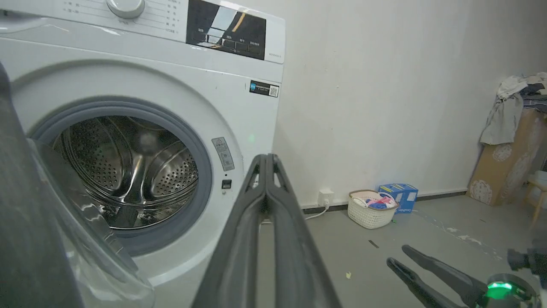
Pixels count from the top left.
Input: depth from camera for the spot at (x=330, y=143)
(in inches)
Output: ~48.5in.
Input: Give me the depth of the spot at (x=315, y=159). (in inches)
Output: ~48.3in.
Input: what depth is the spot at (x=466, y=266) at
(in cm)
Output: ~100.6cm.
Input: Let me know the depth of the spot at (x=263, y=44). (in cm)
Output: ~41.2cm.
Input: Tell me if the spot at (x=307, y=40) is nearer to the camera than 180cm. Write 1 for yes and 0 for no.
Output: 1
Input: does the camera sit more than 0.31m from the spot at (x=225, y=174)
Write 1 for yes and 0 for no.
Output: 1
